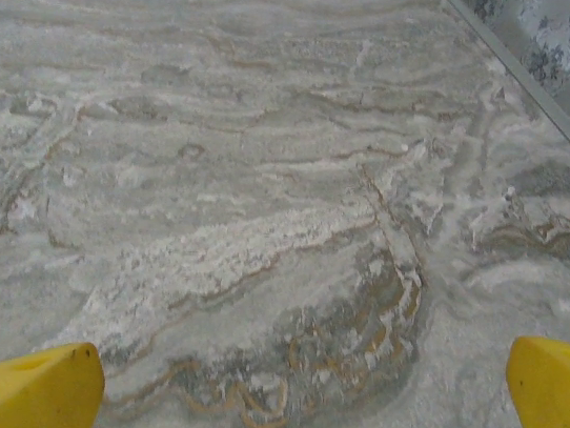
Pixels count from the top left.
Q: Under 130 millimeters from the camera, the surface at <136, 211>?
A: nope
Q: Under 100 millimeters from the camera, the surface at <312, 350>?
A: nope
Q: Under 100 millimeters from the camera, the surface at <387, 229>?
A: nope
